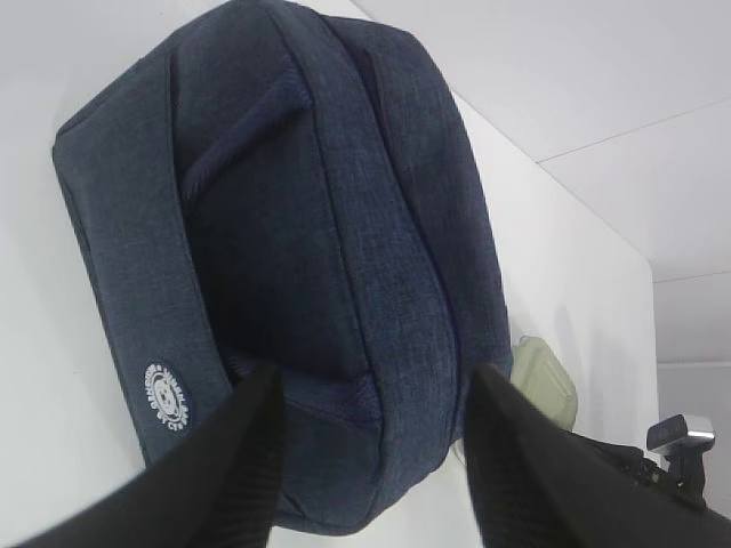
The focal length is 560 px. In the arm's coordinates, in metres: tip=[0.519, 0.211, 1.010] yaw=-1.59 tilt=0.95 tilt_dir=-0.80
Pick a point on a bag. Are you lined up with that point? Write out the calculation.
Bag: pixel (298, 252)
Going straight down, the gripper lands at: (34, 400)
Offset right in the picture ~ 0.032 m
Offset up in the picture ~ 0.053 m
Picture right, in the arm's axes = (cos(yaw), sin(yaw)) = (cos(-1.59), sin(-1.59)) = (-0.019, -1.000)
Picture up, in the arm's axes = (-sin(yaw), cos(yaw)) = (1.000, -0.019)
Move = offset right * picture right + offset up * picture up = 0.032 * (-0.019, -1.000) + 0.053 * (1.000, -0.019) = (0.052, -0.033) m
Goal = tip + move = (0.519, 0.211) + (0.052, -0.033) = (0.571, 0.178) m
Distance to move = sqrt(0.052**2 + (-0.033)**2) = 0.062 m
Lined up (within 0.02 m)? 0.062 >= 0.02, so no
